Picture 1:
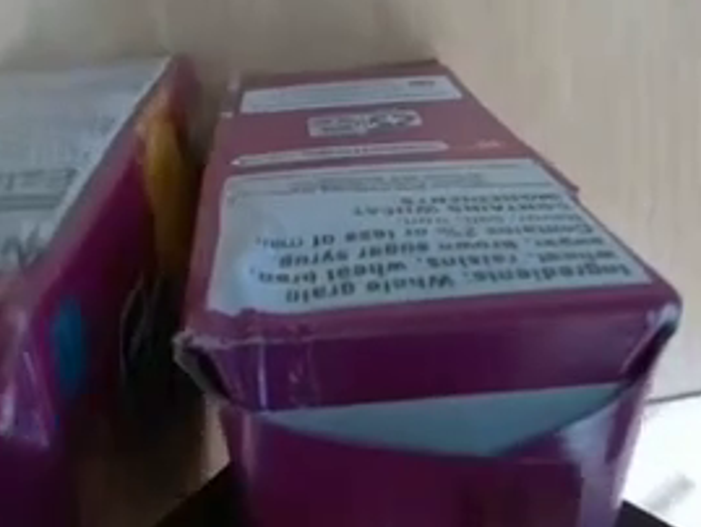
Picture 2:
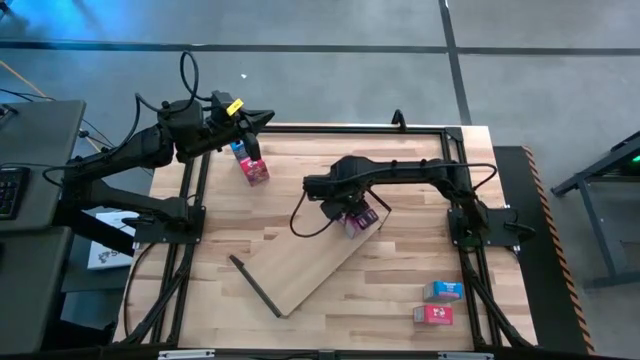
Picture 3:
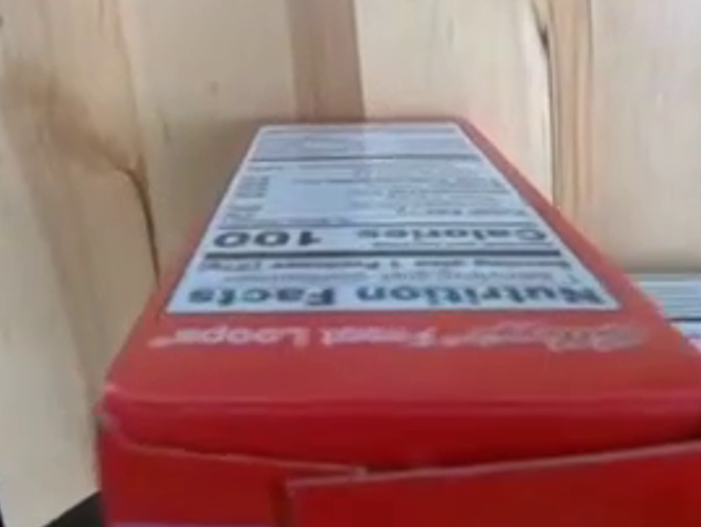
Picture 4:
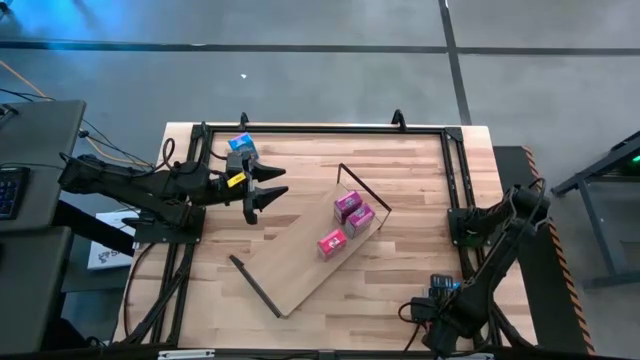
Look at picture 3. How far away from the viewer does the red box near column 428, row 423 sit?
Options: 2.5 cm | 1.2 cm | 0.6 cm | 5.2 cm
5.2 cm

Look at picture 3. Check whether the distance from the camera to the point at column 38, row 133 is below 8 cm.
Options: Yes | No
No

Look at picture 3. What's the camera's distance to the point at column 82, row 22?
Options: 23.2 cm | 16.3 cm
16.3 cm

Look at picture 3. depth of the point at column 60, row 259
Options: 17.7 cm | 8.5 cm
17.7 cm

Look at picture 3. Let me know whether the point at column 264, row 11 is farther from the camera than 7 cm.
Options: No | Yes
Yes

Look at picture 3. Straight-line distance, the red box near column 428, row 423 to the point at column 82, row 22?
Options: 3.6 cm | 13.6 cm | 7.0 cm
13.6 cm

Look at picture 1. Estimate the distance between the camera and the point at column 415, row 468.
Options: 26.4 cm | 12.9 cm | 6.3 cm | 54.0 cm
6.3 cm

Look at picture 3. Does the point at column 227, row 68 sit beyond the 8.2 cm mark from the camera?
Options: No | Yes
Yes

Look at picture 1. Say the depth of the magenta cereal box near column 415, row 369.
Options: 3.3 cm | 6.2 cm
6.2 cm

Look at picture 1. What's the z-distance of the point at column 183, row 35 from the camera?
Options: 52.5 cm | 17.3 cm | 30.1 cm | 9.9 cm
17.3 cm

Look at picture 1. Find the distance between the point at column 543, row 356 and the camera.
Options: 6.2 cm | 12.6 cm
6.2 cm

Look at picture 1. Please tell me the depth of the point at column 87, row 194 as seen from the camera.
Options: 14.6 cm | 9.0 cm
9.0 cm

